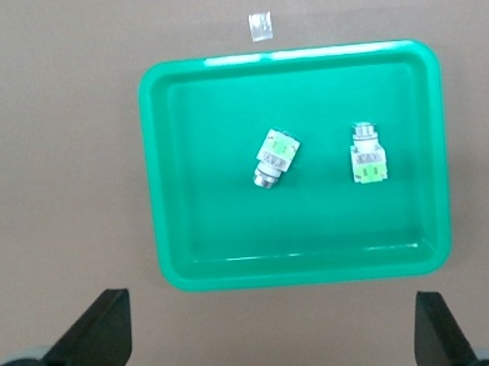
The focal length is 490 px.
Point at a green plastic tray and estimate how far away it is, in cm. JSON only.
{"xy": [230, 232], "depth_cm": 58.7}
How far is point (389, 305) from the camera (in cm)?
58.7
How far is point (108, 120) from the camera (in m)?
0.571
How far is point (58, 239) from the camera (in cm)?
59.4
